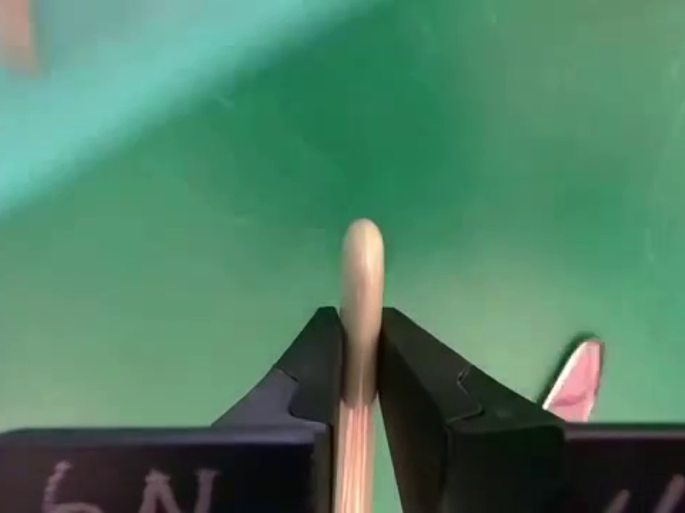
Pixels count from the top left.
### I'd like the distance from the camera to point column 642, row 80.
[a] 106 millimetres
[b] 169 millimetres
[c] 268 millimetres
[a]

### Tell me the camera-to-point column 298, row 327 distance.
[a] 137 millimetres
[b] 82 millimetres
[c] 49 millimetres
[a]

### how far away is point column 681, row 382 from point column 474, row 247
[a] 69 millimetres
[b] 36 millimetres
[a]

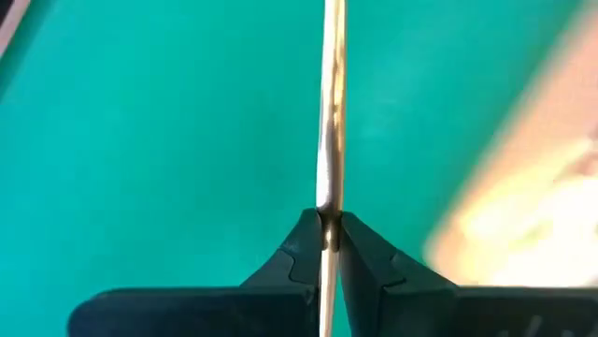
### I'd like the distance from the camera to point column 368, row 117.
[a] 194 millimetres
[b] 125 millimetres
[a]

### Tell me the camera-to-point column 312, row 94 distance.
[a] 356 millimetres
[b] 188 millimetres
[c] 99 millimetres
[b]

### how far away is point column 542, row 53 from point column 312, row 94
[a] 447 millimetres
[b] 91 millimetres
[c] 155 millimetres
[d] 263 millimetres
[c]

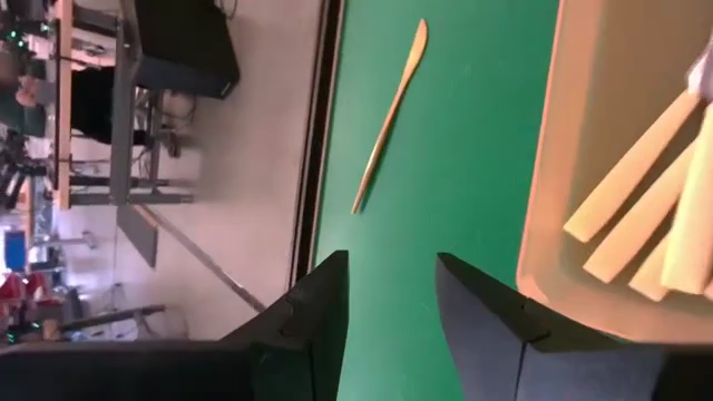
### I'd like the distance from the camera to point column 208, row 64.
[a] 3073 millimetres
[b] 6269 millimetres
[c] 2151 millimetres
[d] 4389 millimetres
[c]

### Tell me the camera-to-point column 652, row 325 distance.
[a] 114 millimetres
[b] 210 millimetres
[b]

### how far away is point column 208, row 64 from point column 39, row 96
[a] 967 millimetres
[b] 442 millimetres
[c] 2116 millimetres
[a]

